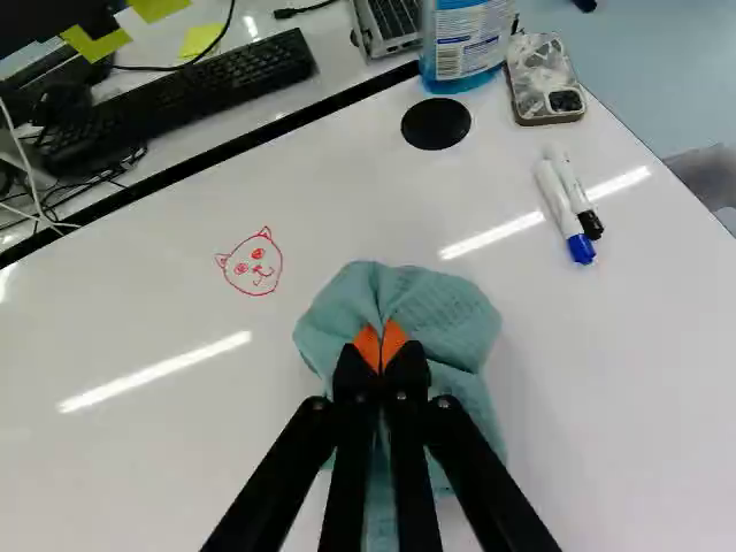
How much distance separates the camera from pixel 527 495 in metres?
0.219

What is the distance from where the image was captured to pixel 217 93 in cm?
40.2

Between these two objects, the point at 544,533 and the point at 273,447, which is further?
the point at 273,447

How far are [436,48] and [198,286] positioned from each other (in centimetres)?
40.3

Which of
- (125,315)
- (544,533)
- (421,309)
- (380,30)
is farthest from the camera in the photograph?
(380,30)

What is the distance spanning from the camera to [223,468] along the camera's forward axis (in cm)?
25.8

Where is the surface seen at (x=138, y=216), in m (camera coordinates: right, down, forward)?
(-0.340, -0.100, 0.383)

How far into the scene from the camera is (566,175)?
290 millimetres

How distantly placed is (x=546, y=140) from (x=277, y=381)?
0.412 metres

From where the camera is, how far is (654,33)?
4.624ft

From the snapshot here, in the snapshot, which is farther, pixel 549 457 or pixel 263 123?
pixel 263 123

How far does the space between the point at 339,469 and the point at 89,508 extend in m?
0.359

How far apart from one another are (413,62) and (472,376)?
45.1 centimetres

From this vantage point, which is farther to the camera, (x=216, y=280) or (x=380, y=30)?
(x=380, y=30)

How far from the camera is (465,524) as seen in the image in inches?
8.60

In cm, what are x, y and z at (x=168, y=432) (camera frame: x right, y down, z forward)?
(-21.5, 14.9, 27.6)

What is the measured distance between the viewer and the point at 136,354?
1.021 feet

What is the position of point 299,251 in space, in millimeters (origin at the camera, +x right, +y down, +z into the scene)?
(-94, -43, 328)

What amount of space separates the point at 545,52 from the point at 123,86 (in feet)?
2.320

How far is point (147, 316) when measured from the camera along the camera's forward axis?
326 millimetres

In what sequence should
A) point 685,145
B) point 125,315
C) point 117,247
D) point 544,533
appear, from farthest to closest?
point 685,145 > point 117,247 > point 125,315 > point 544,533

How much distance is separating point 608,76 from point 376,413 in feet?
6.672

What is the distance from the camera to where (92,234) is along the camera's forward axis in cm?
38.3
